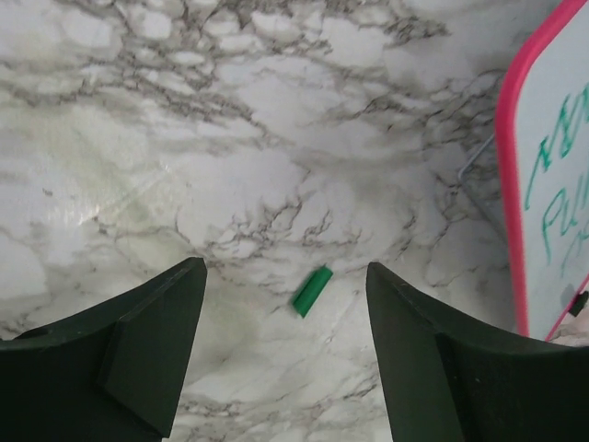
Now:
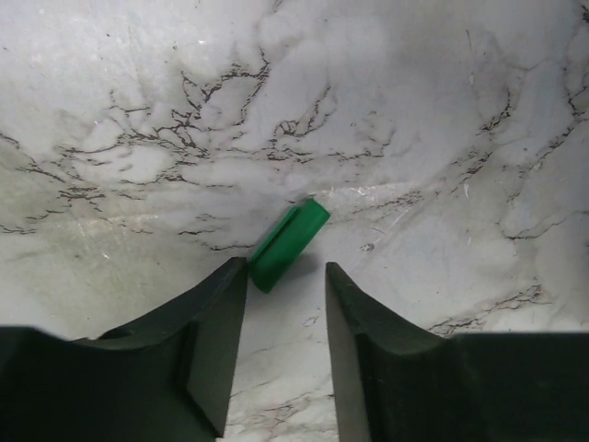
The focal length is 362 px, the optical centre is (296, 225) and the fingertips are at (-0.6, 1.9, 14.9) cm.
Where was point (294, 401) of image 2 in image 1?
[322, 402]
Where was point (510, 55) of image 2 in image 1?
[409, 194]
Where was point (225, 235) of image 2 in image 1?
[281, 285]
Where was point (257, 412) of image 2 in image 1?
[298, 411]
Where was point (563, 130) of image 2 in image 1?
[444, 227]
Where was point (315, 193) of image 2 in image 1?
[326, 262]
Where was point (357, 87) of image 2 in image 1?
[341, 210]
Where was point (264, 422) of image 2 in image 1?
[303, 419]
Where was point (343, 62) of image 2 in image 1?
[334, 200]
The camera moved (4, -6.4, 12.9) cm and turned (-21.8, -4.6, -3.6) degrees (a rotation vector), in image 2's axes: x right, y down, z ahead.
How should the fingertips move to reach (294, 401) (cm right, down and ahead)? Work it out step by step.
Same point in image 1: (322, 402)
Lens distortion: small
Corrected for the turn = (322, 402) rotated by (21.8, 4.6, 3.6) degrees = (342, 255)
Parallax in y = 255 − 401 = -146 px
Pixels from centre = 255 − 225 = 30 px
Depth = (focal length × move down − pixels from centre × move ahead) ÷ parallax = (362 × (-6.4) − 30 × 12.9) ÷ (-146) = (-2316.8 − 387) ÷ (-146) = -2703.8 ÷ (-146) = 18.5 cm
Right of the camera ≈ -0.1 cm
Down from the camera ≈ 9.2 cm
From the fingertips = (right, down, depth) − fingertips = (-0.1, 9.2, 18.5) − (-0.6, 1.9, 14.9) = (0.5, 7.3, 3.6) cm
If I closed now, would that point be between the fingertips? no
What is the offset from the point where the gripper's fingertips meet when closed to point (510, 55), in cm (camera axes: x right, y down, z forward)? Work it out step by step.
Same point in image 1: (409, 194)
Lens distortion: too large to triangulate
Depth by eye ≈ 14.3 cm
Right of the camera ≈ 8.6 cm
Down from the camera ≈ -6.8 cm
From the fingertips = (right, down, depth) − fingertips = (8.6, -6.8, 14.3) − (-0.6, 1.9, 14.9) = (9.2, -8.7, -0.6) cm
If I closed now, would that point be between the fingertips? no
